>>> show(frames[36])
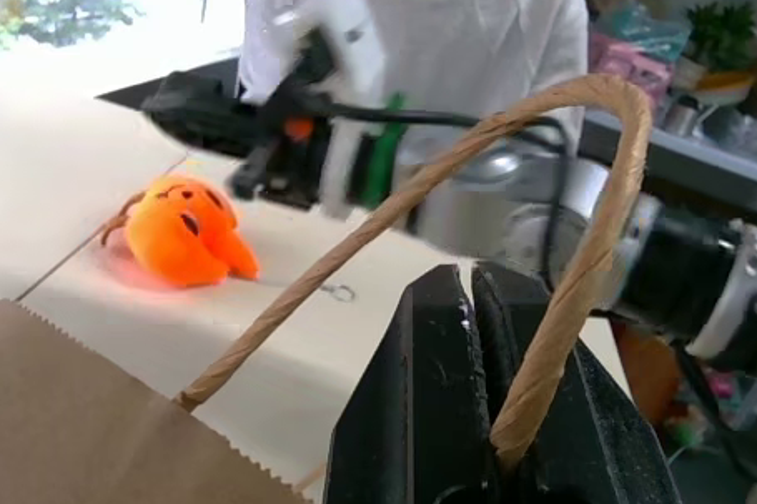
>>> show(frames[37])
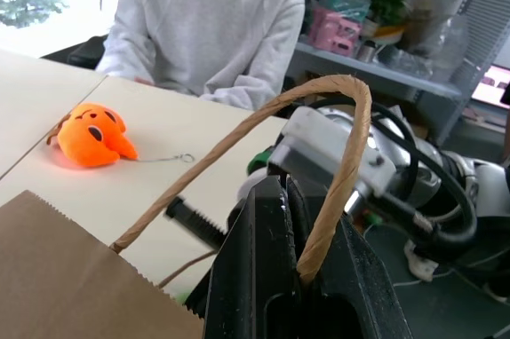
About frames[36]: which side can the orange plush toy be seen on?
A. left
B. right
A
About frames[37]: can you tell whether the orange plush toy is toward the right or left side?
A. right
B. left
B
